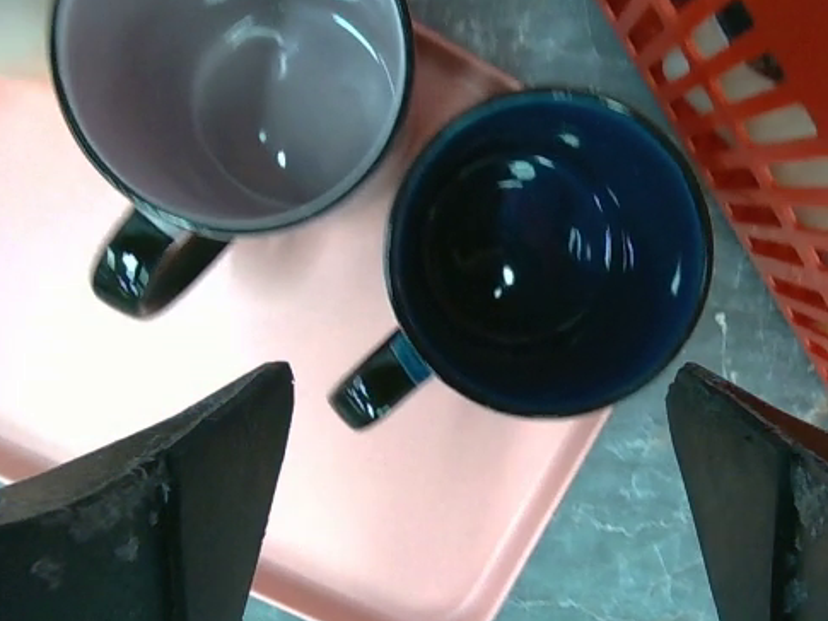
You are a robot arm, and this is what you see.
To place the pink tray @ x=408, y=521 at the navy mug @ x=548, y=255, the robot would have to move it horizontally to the right in the image.
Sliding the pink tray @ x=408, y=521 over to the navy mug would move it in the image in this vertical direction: up.
